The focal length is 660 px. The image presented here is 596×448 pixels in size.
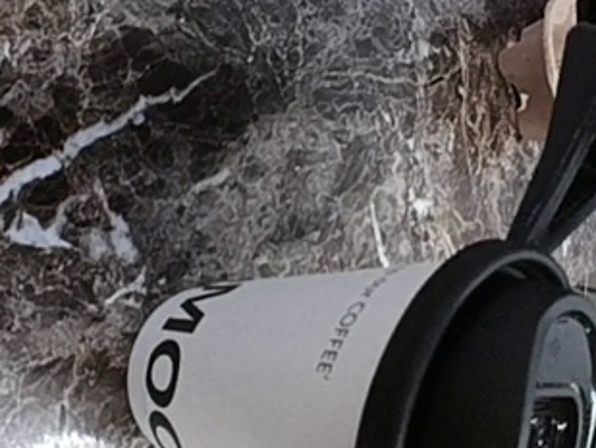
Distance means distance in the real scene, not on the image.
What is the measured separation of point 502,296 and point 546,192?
0.213 feet

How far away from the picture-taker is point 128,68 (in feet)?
0.670

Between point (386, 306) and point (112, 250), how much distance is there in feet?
0.326

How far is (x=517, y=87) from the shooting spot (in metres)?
0.386

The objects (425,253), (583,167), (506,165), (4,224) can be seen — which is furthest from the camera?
(506,165)

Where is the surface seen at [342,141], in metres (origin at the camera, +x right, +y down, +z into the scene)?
(0.019, -0.035, 0.277)

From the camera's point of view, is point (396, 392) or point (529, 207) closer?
point (396, 392)

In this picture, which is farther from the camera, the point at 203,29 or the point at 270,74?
the point at 270,74

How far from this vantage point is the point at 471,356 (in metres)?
0.121

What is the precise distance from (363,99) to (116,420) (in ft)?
0.563

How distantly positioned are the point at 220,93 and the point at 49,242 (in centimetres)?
8.3

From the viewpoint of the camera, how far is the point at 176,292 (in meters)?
0.217

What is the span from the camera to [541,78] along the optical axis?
36.1 centimetres

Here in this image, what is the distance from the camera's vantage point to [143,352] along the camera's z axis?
0.642ft

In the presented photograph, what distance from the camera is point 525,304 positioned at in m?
0.128

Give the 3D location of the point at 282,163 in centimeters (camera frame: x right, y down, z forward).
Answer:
(-0.6, -2.3, 25.3)

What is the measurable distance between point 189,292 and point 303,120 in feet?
0.298

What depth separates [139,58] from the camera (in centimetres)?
20.7

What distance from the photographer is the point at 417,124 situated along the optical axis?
318 mm

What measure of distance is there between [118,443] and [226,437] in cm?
6.2

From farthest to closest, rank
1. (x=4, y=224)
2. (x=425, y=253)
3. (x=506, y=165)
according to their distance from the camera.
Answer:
(x=506, y=165) > (x=425, y=253) > (x=4, y=224)

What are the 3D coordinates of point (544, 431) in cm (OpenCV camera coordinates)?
(5.3, 4.6, 13.4)

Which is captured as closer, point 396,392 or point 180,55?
point 396,392
